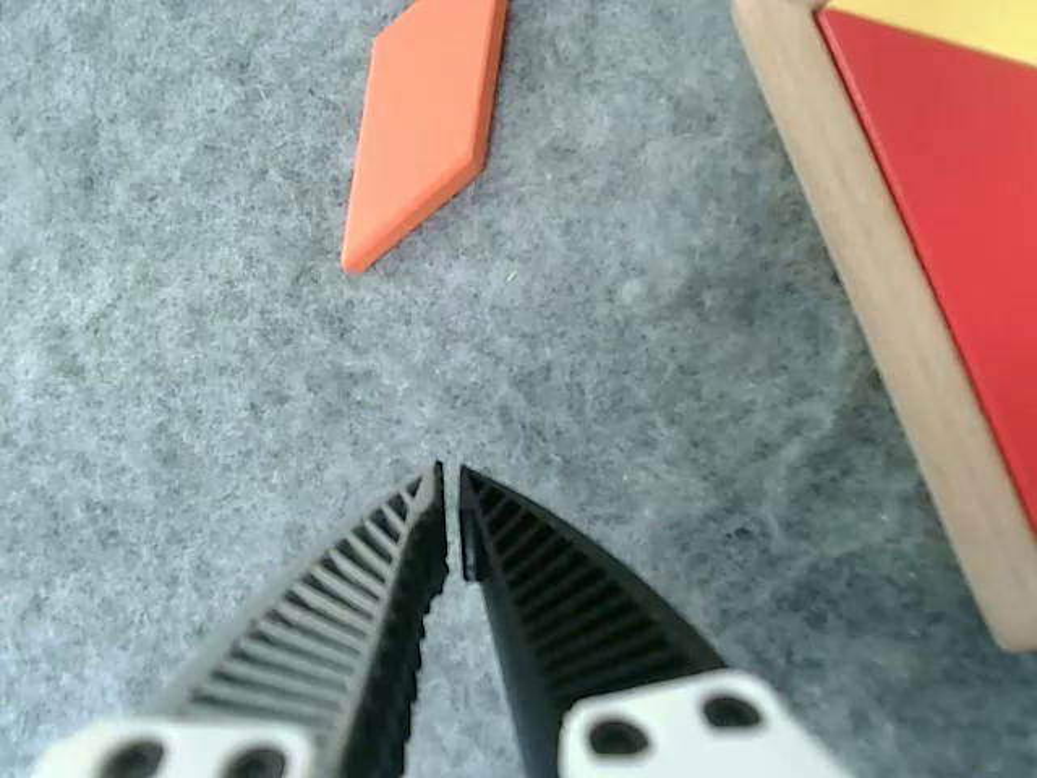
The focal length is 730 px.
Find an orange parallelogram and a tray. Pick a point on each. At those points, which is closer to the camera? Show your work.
Orange parallelogram: pixel (425, 122), depth ≈ 14.3 cm
Tray: pixel (875, 276), depth ≈ 12.1 cm
Depths: 12.1 < 14.3
Closer: tray
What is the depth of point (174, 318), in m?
0.167
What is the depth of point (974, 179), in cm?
11.6
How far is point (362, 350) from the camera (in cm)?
15.3
